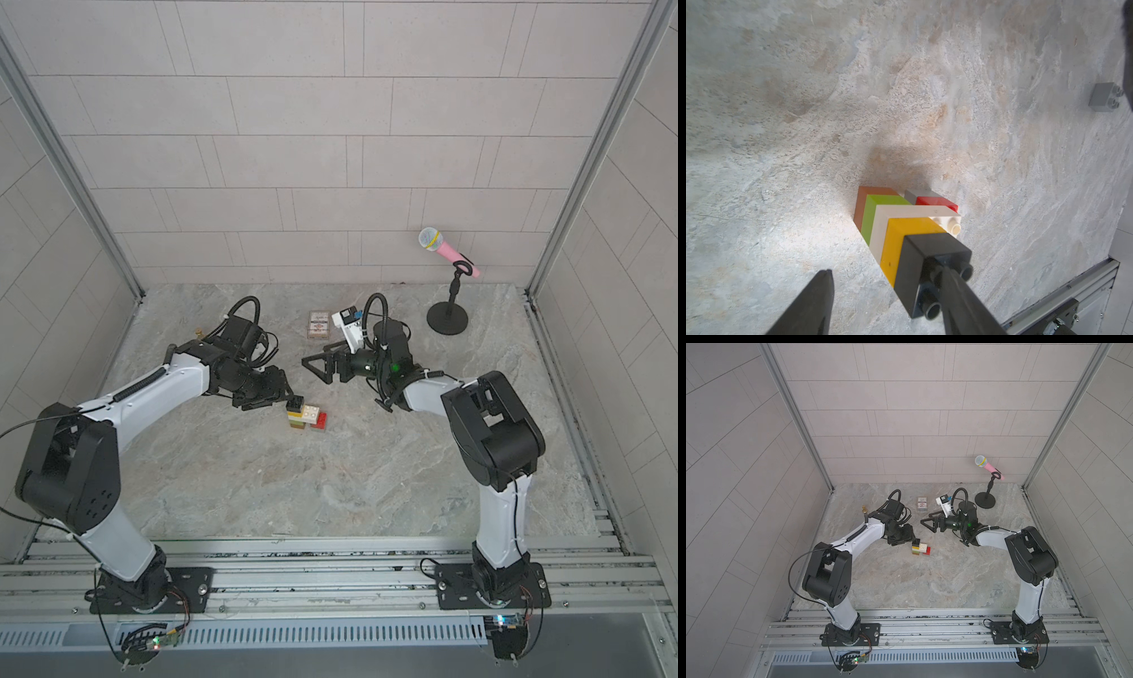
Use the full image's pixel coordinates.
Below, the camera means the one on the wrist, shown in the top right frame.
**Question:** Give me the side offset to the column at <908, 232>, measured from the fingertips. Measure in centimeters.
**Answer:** Right: 1.1 centimeters

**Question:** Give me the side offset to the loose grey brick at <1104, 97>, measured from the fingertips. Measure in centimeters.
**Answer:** Right: 29.9 centimeters

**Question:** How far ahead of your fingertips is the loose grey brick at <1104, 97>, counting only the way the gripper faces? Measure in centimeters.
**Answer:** 22.6 centimeters

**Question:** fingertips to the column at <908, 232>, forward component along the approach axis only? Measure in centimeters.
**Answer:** 2.1 centimeters

